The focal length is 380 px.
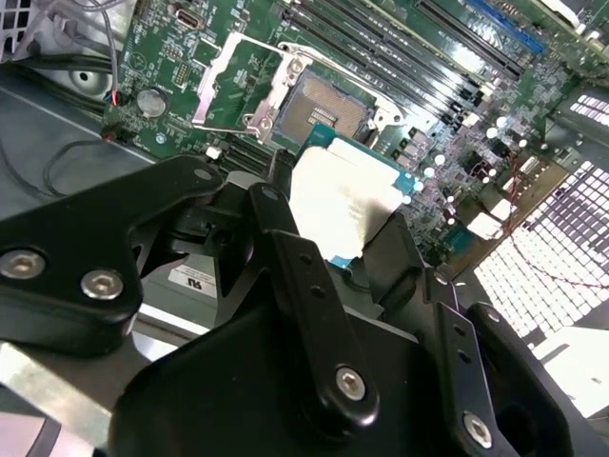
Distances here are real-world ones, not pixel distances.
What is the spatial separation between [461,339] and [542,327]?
177mm

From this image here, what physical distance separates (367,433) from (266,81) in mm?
246

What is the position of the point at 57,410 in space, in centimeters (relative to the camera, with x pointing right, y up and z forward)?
(-4.0, -3.0, 6.1)

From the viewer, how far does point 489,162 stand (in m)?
0.291

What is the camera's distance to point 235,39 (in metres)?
0.203

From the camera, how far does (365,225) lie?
0.151m

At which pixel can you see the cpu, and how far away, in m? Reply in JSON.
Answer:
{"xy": [348, 195], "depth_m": 0.144}

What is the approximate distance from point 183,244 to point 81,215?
3.2 cm

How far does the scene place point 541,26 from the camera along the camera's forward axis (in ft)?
0.663

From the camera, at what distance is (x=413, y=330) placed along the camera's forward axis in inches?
4.07

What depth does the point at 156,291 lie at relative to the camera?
18.9 cm

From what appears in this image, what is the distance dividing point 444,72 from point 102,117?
25.0 centimetres

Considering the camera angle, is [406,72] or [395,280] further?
[406,72]

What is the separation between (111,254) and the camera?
7.1cm

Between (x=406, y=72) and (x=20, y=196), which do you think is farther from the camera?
(x=406, y=72)

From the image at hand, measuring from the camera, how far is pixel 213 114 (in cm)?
27.7

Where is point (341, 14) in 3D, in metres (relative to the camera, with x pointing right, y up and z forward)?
(0.024, 0.137, 0.241)

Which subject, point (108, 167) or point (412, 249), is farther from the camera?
point (108, 167)
